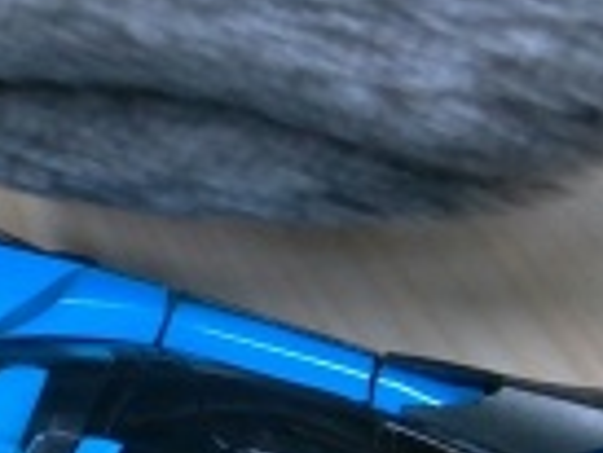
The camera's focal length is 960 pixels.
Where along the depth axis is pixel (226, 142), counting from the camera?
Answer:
11cm
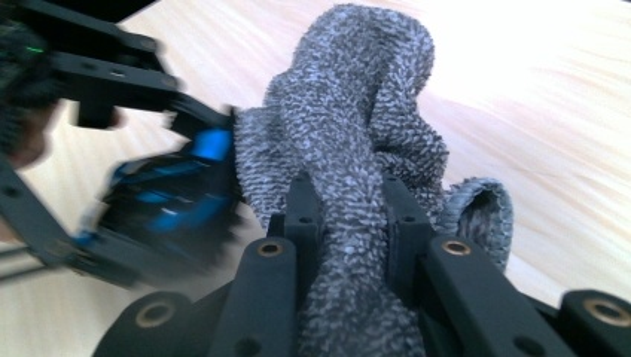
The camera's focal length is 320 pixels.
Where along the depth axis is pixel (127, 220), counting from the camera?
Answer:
13cm
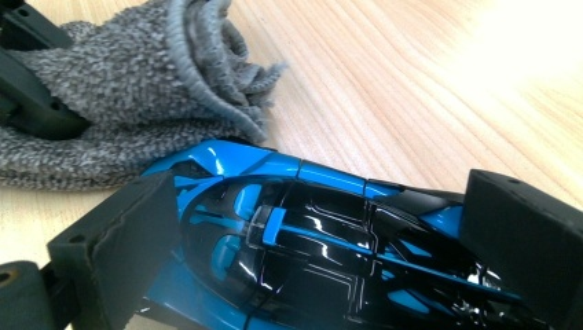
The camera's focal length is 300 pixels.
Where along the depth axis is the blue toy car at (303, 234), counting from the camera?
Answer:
8cm
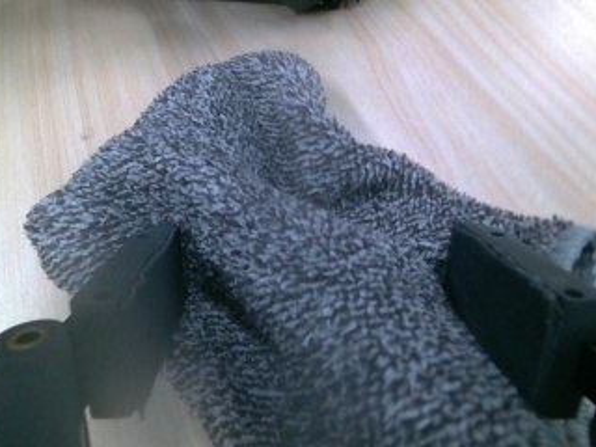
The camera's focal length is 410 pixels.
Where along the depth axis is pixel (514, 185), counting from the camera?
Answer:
13cm
